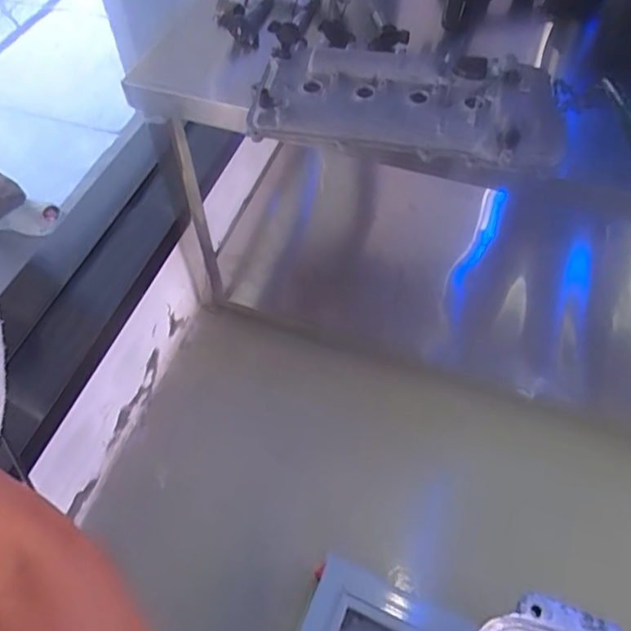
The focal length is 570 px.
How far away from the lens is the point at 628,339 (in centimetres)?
149.9

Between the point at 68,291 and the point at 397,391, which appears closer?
the point at 68,291

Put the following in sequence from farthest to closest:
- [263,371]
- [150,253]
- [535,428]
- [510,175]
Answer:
1. [263,371]
2. [535,428]
3. [150,253]
4. [510,175]

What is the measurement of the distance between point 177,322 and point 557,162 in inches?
39.30

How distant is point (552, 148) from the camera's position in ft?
2.664

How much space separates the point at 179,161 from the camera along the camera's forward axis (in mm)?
1154

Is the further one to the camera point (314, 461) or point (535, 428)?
point (314, 461)

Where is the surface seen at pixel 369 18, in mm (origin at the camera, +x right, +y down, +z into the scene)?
(104, -573, 1064)

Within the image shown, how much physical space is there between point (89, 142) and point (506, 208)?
144.2 centimetres

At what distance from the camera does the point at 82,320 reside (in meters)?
1.303

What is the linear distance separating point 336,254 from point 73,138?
121.1 cm

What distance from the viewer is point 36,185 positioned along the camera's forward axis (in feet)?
6.766

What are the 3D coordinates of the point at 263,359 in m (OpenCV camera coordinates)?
(-0.148, 0.122, 1.614)

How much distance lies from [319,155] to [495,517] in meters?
1.041

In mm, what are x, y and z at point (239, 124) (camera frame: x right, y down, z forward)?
(-125, -314, 913)

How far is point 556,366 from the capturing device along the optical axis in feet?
5.449

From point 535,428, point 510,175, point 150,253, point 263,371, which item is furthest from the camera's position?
point 263,371

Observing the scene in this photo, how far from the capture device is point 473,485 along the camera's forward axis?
1.492m

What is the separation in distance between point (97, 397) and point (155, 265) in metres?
0.312

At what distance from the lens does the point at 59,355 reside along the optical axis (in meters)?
1.274

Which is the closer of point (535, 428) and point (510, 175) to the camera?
point (510, 175)

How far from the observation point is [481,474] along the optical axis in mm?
1484

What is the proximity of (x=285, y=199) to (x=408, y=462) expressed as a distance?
790 millimetres
